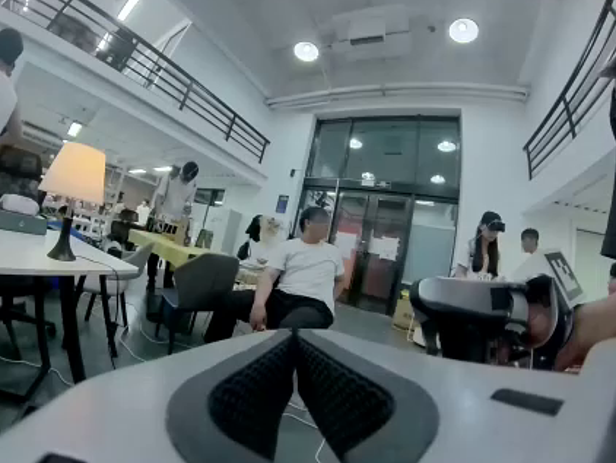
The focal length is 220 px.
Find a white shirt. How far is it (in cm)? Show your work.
Location: (310, 268)
Endpoints: (272, 252), (335, 280)
Span in pixels = √((335 - 272)² + (280 - 252)²) = 69 px
Real span ≈ 48.8 cm
Distance from the camera = focal length · real span / span in pixels = 220 · 48.8 / 69 = 155.6 cm
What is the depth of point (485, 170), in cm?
325.4
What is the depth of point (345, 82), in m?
4.44
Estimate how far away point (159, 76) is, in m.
2.95
